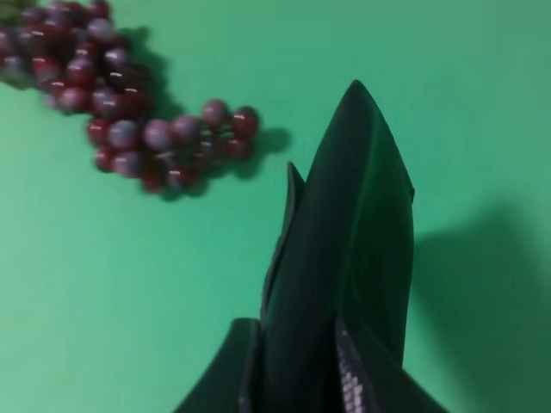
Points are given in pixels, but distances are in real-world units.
- pixel (419, 148) ↔ pixel (182, 189) distance: 0.150 m.
- pixel (461, 256) camera distance: 0.261 m.
- sensor-to-pixel (520, 30) distance: 0.296 m.
- pixel (404, 51) depth estimate: 0.319 m.
- distance camera to pixel (483, 29): 0.305 m.
- pixel (182, 189) depth: 0.337 m.
- distance camera to pixel (419, 148): 0.291 m.
